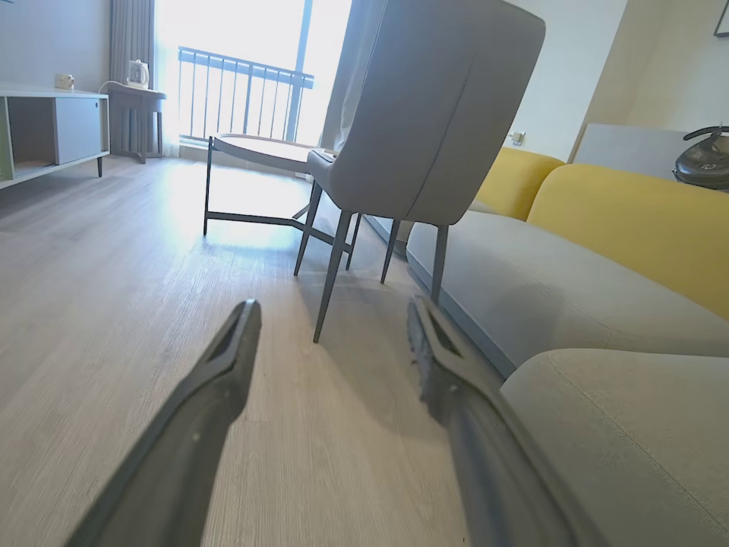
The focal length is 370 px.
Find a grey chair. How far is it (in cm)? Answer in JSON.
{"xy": [421, 99], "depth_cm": 87.1}
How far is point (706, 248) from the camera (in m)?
1.12
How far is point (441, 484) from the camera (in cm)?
74.5
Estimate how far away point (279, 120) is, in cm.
399.4
